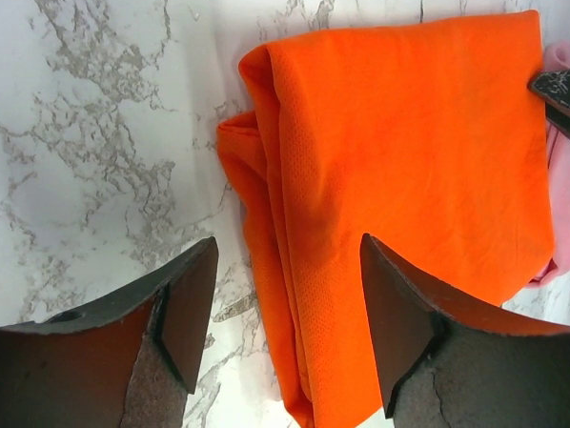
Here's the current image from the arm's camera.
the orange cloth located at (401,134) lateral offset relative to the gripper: 0.06 m to the right
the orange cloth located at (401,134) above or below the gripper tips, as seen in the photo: above
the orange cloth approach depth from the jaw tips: 0.06 m
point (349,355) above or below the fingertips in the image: below
